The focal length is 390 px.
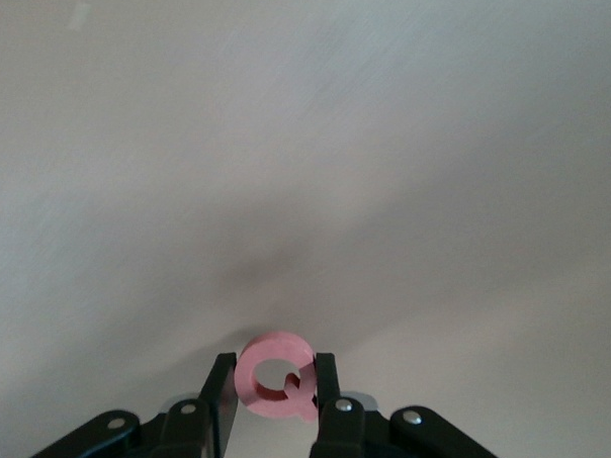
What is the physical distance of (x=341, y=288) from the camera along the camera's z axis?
0.616ft

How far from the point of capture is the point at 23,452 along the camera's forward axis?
184 millimetres

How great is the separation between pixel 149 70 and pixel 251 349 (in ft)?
0.392

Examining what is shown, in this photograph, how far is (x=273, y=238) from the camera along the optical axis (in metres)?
0.179

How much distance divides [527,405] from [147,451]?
20.5cm

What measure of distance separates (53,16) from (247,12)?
7.6cm

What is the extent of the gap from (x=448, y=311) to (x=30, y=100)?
211 mm

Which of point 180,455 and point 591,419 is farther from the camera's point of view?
point 591,419

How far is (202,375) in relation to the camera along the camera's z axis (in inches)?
7.38

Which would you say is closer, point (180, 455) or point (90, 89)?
point (180, 455)

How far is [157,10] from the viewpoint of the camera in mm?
155

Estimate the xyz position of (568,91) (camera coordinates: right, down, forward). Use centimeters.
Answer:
(12.3, -6.5, 18.4)

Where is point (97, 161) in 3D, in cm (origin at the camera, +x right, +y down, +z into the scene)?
(-8.8, -2.9, 16.3)

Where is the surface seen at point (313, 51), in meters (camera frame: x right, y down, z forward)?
(0.003, -0.075, 0.166)

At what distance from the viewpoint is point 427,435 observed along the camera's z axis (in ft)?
0.328

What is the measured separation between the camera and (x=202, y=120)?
165 mm

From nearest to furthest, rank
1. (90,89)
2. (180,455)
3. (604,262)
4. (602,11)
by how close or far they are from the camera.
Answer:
1. (180,455)
2. (90,89)
3. (602,11)
4. (604,262)

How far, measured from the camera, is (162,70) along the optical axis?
0.160 metres

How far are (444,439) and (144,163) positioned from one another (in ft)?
0.486

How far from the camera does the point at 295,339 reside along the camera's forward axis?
0.150 m

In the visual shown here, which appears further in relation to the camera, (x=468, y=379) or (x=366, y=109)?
(x=468, y=379)

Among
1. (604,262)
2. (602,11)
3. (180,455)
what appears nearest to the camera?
(180,455)

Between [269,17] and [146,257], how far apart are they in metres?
0.115
